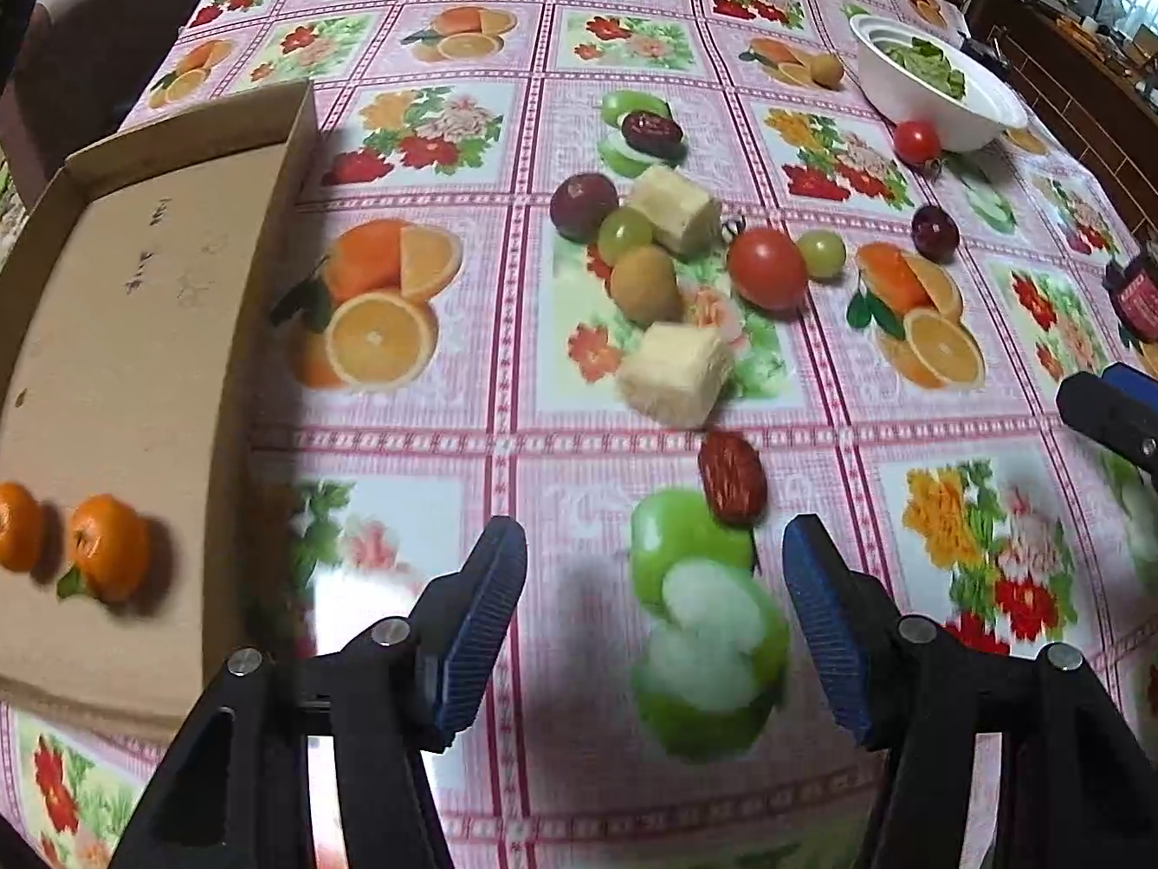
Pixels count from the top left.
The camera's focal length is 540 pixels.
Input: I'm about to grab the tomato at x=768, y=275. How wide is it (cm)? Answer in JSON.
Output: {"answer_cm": 3.1}
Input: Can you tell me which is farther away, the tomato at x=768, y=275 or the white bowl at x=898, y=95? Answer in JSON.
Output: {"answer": "white bowl"}
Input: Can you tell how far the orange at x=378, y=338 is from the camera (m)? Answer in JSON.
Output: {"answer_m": 0.183}
